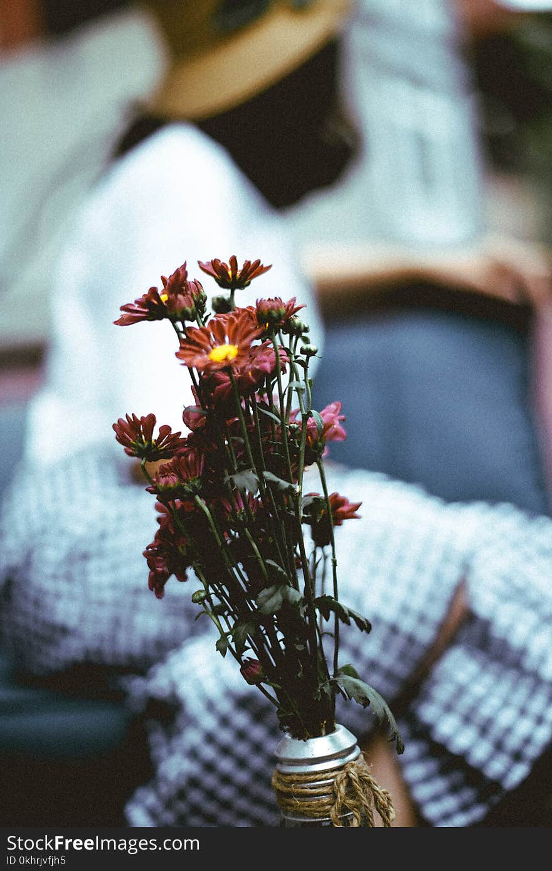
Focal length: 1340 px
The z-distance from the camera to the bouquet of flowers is 0.905 m.
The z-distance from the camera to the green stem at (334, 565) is 0.955 m.
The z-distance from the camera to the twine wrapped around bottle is 0.916 m.
